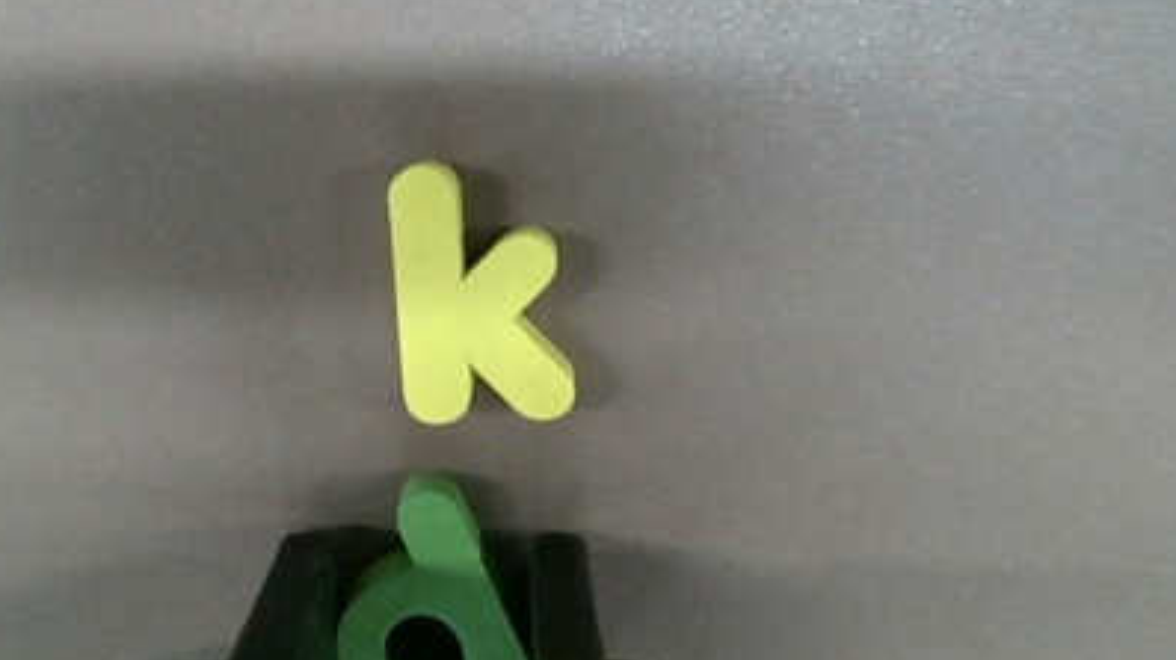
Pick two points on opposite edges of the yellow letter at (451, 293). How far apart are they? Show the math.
Physical size ≈ 1.8 cm
Edges: (398, 297), (543, 287)
Apparent size = √((543 − 398)² + (297 − 287)²) = 145 px
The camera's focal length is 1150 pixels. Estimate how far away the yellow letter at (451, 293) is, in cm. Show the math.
Distance = focal length × physical size ÷ apparent size = 1150 × 1.8 ÷ 145 = 14.3 cm
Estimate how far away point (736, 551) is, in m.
0.153
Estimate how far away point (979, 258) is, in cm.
14.8
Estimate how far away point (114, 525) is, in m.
0.156
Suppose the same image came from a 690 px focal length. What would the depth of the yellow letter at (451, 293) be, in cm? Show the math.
Distance = focal length × physical size ÷ apparent size = 690 × 1.8 ÷ 145 = 8.6 cm
